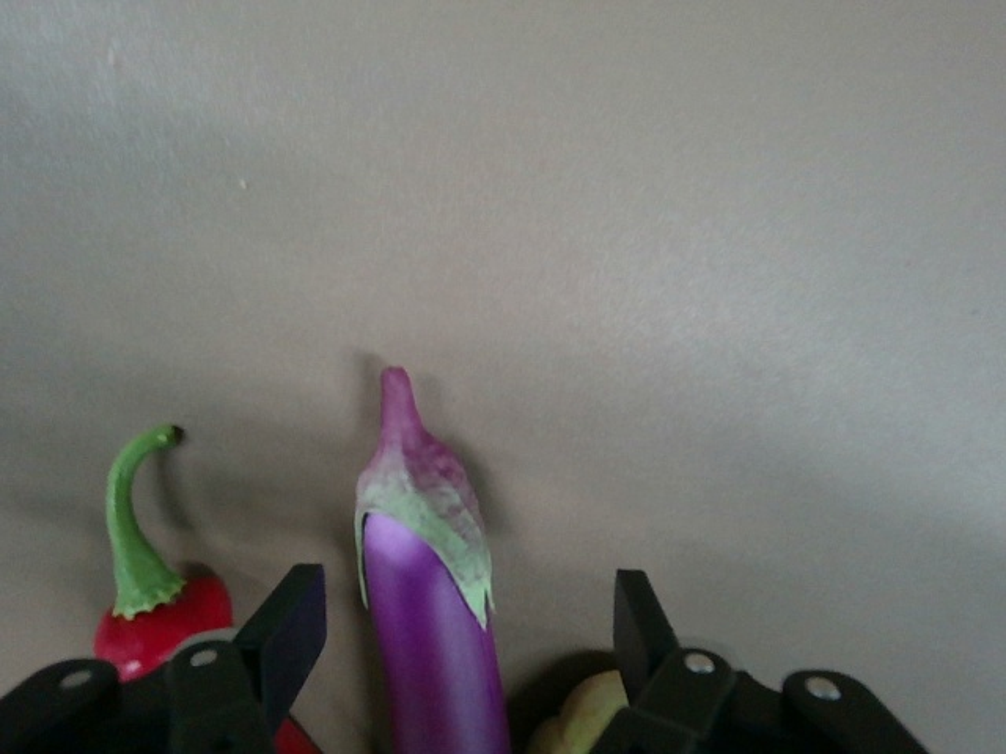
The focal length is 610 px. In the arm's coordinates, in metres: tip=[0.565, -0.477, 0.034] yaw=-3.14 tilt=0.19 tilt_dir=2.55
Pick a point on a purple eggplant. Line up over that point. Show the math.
Purple eggplant: at (428, 603)
Spot straight below the gripper: (469, 612)
Gap right in the image ≈ -0.011 m
Gap up in the image ≈ 0.005 m
Image right, in the arm's axes = (cos(yaw), sin(yaw)) = (cos(-3.14), sin(-3.14)) = (-1.000, -0.002)
Image up, in the arm's axes = (-sin(yaw), cos(yaw)) = (0.002, -1.000)
Move = gap right · image right + gap up · image up = -0.011 · (-1.000, -0.002) + 0.005 · (0.002, -1.000) = (0.011, -0.005) m
Target = tip + move = (0.565, -0.477) + (0.011, -0.005) = (0.576, -0.482) m
Length of the move = √(0.011² + (-0.005)²) = 0.012 m
Lined up before moving (within 0.02 m)? 0.012 < 0.02, so yes
